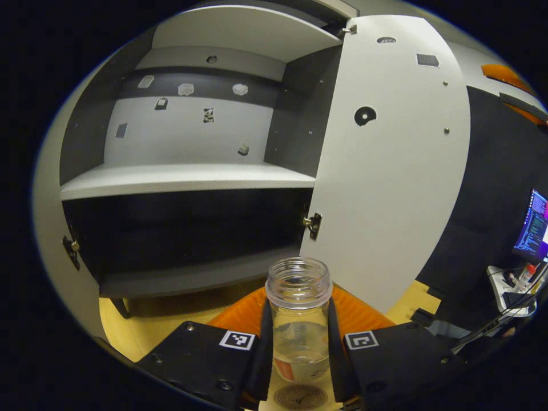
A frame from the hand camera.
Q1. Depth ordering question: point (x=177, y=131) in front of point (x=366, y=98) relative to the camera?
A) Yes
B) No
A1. B

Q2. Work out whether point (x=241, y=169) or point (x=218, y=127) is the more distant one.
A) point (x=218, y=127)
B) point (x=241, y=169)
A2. A

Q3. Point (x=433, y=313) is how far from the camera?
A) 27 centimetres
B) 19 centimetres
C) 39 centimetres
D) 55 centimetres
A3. A

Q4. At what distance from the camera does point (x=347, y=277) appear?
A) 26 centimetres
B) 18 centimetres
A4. A

